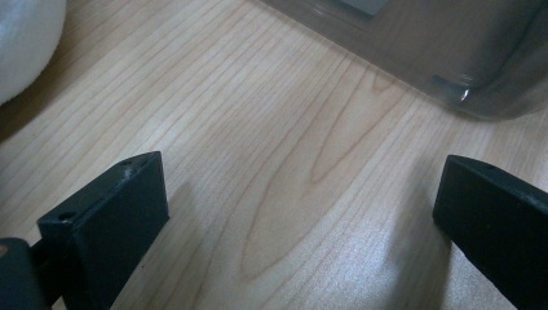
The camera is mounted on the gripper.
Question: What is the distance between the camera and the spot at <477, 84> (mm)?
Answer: The spot at <477, 84> sits about 118 millimetres away.

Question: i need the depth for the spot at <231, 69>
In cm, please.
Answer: The spot at <231, 69> sits about 12.2 centimetres away.

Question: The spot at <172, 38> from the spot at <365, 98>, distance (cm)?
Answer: 9.2 centimetres

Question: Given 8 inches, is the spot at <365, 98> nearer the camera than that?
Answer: yep

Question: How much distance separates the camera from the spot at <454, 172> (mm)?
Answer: I'd say 79 millimetres.

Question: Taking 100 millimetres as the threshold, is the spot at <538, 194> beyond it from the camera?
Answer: nope

